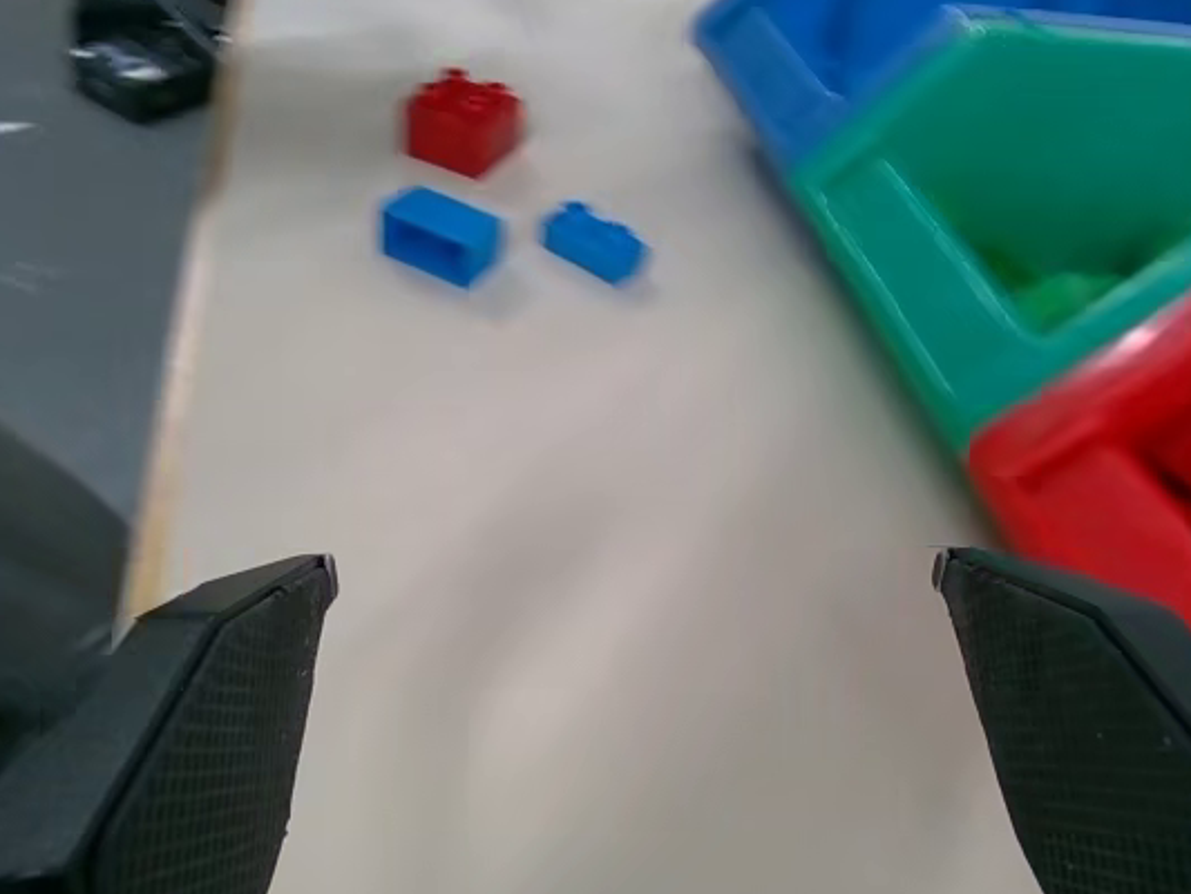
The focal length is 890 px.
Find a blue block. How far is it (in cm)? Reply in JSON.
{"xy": [436, 233], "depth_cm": 25.6}
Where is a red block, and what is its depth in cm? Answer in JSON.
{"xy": [461, 121], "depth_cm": 30.0}
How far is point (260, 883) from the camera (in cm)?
7.9
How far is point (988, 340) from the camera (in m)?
0.213
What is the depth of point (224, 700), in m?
0.072
